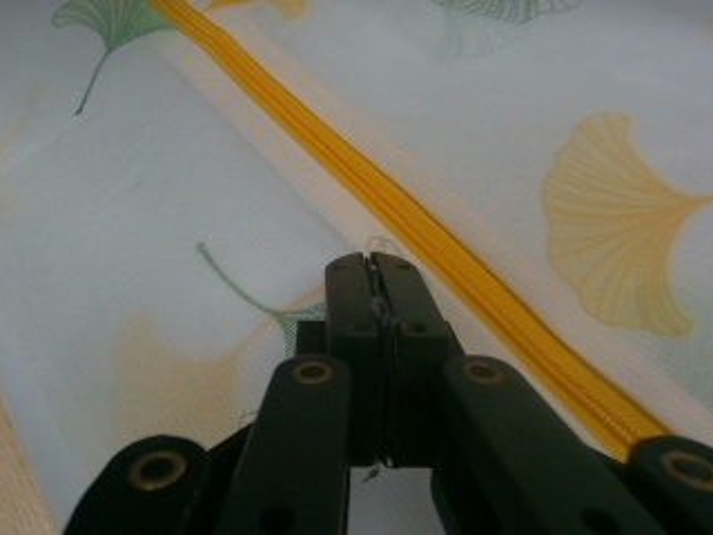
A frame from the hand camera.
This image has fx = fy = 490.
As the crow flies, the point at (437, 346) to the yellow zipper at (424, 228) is 5.3 centimeters.
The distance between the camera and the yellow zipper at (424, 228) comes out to 12.0 centimeters.
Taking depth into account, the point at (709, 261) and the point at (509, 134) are 5.4 centimeters apart.
